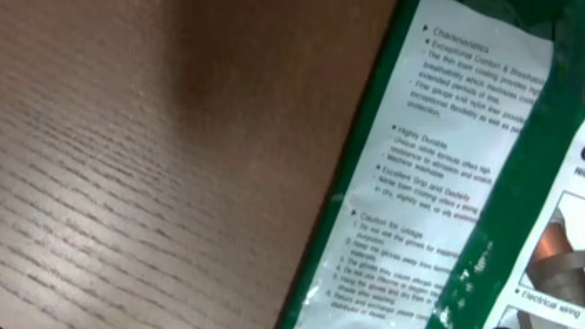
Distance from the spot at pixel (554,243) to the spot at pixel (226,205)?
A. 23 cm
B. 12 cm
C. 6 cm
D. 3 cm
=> B. 12 cm
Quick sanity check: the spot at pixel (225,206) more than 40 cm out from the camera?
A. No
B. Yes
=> A. No
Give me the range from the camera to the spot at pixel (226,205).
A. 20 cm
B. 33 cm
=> A. 20 cm
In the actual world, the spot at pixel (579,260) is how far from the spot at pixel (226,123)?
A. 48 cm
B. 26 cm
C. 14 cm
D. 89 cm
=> C. 14 cm
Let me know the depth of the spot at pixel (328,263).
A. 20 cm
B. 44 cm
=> A. 20 cm
